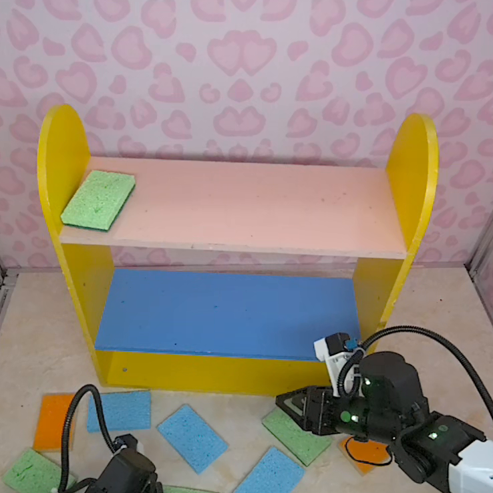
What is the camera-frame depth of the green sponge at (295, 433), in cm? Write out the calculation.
Opposite edges: (270, 411), (320, 455)
Actual size ~ 12.0 cm
Apparent size = sqrt((320 - 270)**2 + (455 - 411)**2) = 67 px
Focal length ~ 500 px
Distance from the camera = focal length * actual size / apparent size = 500 * 12.0 / 67 = 89.6 cm
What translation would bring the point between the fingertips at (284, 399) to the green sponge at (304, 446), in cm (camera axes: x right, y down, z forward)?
5.4, 10.6, 11.5
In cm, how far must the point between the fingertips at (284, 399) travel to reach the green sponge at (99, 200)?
41.9
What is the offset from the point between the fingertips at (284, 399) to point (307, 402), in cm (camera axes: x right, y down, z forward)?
2.1, -1.0, -8.1
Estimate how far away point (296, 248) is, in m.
0.695
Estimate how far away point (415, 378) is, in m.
0.615
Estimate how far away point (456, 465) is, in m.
0.555
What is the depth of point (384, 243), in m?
0.701
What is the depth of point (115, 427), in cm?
95.3
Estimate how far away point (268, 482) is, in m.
0.880
